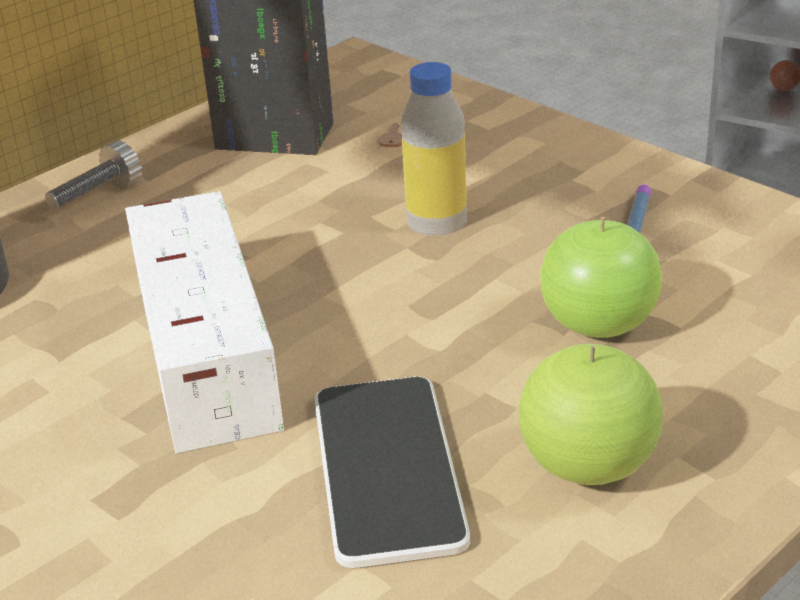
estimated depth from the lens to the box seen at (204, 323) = 0.839 m
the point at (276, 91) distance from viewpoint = 1.124 m
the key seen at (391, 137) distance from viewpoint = 1.166 m
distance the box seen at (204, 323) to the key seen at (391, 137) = 0.378 m
